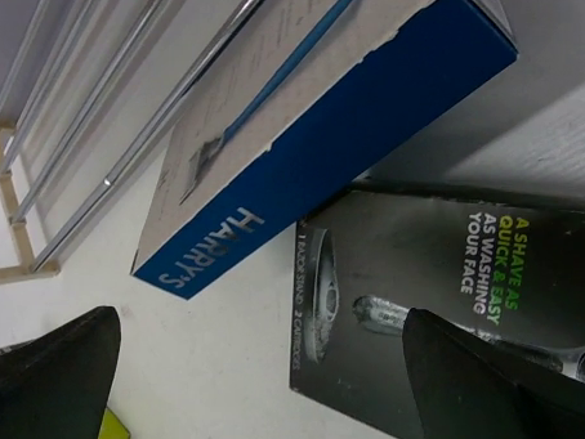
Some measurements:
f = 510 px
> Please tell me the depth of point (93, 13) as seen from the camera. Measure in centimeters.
41.5 cm
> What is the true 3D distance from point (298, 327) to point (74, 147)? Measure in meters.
0.335 m
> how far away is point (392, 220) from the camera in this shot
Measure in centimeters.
18.9 cm
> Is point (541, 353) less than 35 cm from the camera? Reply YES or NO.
YES
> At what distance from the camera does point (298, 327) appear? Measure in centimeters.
22.3 cm
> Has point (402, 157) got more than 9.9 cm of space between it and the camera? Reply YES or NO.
YES
